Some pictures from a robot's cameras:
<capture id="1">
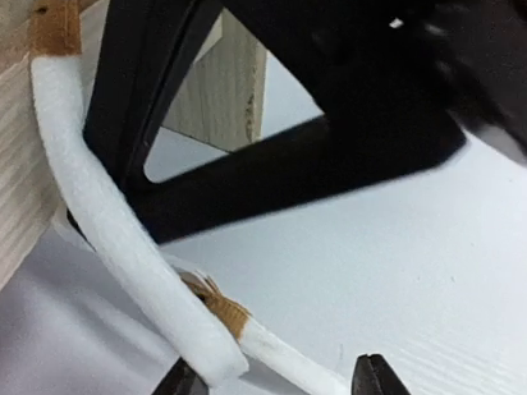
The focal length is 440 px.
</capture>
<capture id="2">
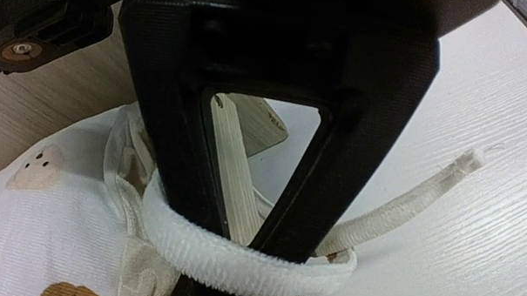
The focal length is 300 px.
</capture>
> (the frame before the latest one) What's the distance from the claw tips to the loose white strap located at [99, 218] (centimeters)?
5.6 cm
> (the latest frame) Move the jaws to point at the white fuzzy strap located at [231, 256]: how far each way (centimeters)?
left by 0.2 cm; up by 3.3 cm
